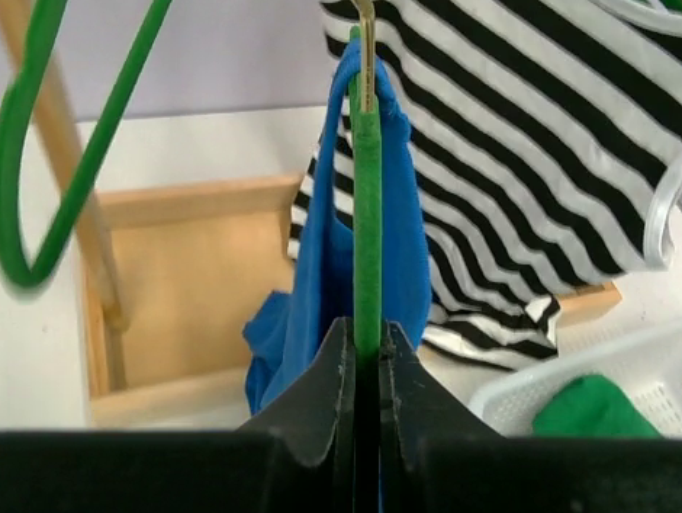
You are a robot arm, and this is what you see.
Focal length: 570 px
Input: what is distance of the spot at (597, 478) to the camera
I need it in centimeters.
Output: 3.2
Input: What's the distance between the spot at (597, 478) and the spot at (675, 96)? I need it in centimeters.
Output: 39.1
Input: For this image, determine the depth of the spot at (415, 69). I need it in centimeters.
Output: 48.9
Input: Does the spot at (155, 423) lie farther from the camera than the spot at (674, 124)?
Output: yes
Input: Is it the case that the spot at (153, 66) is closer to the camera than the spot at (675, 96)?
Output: no
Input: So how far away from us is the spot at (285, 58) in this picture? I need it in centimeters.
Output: 72.1
